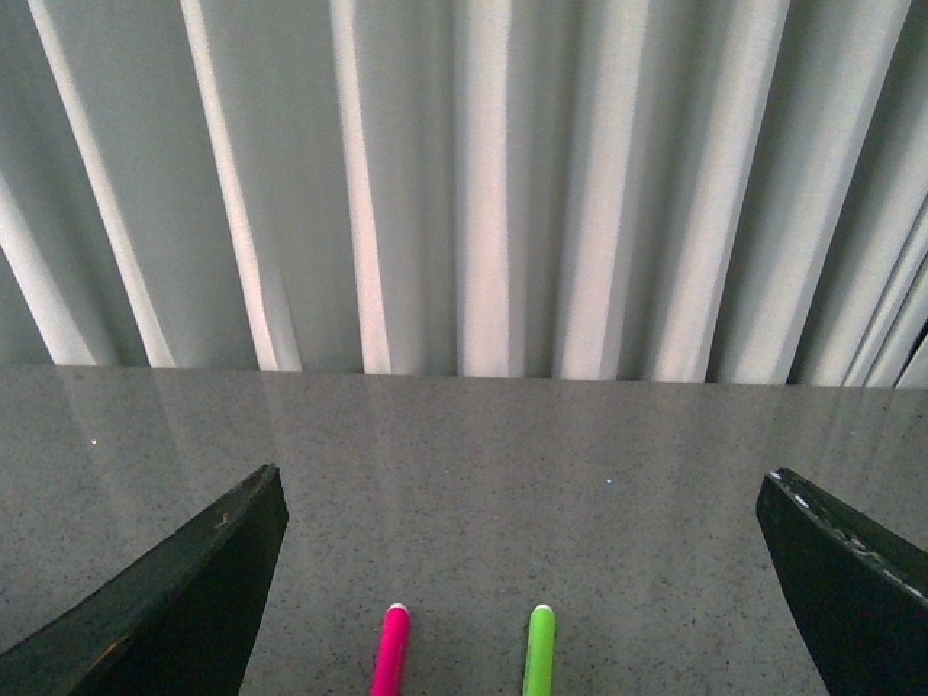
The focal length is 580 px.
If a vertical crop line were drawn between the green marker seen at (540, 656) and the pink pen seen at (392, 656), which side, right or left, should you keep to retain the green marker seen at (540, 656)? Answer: Right.
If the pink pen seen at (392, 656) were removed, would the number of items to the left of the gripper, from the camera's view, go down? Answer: Yes.
